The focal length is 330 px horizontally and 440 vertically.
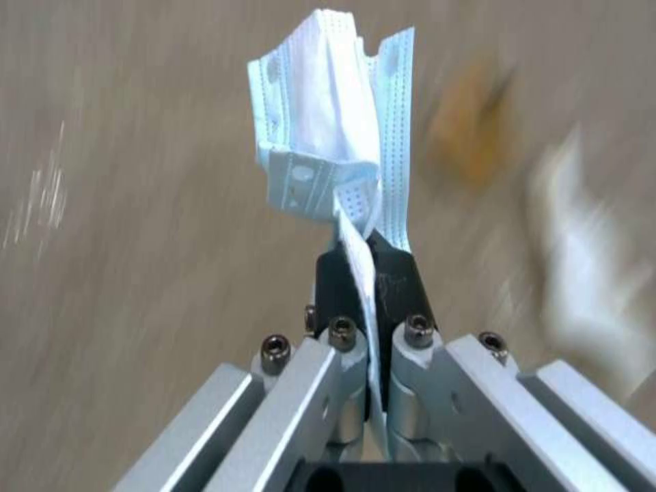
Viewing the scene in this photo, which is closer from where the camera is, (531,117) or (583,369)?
(583,369)

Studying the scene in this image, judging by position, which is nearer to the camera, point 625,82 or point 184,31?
point 184,31

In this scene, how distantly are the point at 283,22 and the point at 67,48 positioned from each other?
12.38 inches

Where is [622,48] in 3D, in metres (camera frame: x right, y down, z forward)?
(0.644, -0.325, 0.727)

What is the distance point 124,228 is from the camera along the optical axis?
362 mm

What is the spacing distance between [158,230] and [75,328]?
10.4cm

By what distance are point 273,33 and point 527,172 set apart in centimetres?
43.6

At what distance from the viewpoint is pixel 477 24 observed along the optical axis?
0.671 meters

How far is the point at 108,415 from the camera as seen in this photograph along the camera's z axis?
0.287 meters

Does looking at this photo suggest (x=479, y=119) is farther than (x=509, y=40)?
No

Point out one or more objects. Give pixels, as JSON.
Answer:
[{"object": "crumpled pale-blue paper", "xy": [329, 152]}]

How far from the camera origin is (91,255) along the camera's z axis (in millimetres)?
343

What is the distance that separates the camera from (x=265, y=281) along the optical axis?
36.4 cm

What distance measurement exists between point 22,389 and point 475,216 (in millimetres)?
509

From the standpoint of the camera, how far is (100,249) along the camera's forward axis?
0.347m

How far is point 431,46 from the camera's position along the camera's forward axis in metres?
0.610

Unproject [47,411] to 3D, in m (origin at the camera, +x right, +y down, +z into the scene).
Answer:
(-0.241, 0.107, 0.281)

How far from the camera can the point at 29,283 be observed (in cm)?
32.2
